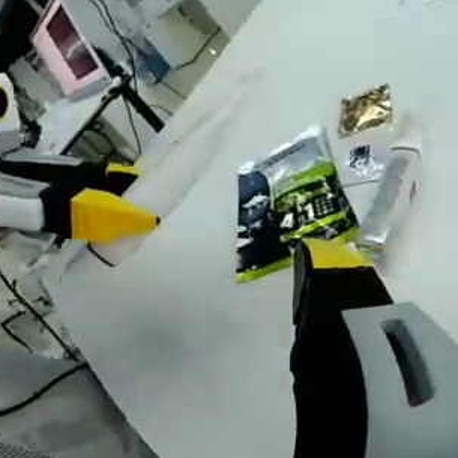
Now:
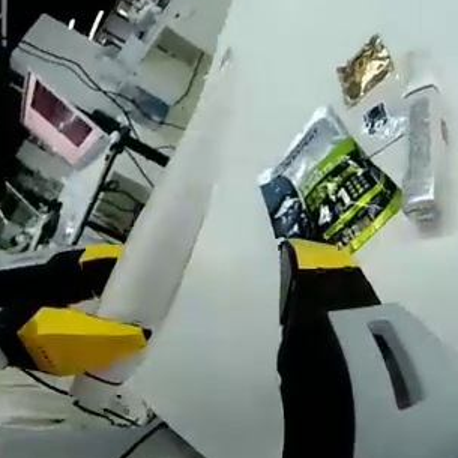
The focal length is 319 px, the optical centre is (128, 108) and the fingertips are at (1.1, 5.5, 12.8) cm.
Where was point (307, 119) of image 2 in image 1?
[300, 131]
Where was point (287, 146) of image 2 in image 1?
[274, 148]
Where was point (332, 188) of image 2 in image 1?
[301, 200]
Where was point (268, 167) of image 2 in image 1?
[251, 160]
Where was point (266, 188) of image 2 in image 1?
[243, 178]
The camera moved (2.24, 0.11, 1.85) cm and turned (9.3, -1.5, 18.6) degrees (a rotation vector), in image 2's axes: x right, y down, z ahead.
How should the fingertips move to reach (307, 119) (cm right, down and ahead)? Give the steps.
Same point in image 1: (300, 131)
Lens distortion: noticeable, but triangulation still works here
With the camera's turn undone = (300, 131) rotated by (-9.3, 1.5, -18.6) degrees = (319, 124)
Parallax in x = 319 - 307 = 12 px
Pixels from centre = 319 - 128 = 191 px
Depth = (focal length * move right - pixels from centre * move ahead) / parallax = (319 * 2.24 - 191 * 1.85) / 12 = (714.56 - 353.35) / 12 = 361.21 / 12 = 30.1 cm
Right of the camera ≈ 18.9 cm
Down from the camera ≈ 1.2 cm
Offset = (right, down, depth) - fingertips = (18.9, 1.2, 30.1) - (1.1, 5.5, 12.8) = (17.8, -4.3, 17.3) cm
If I closed now, would that point be between the fingertips? no
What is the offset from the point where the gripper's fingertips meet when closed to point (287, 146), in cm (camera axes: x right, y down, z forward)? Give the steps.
Same point in image 1: (274, 148)
Lens distortion: too large to triangulate
Depth by eye ≈ 32.0 cm
Right of the camera ≈ 17.6 cm
Down from the camera ≈ 4.3 cm
Offset = (right, down, depth) - fingertips = (17.6, 4.3, 32.0) - (1.1, 5.5, 12.8) = (16.5, -1.2, 19.2) cm
If I closed now, would that point be between the fingertips? no
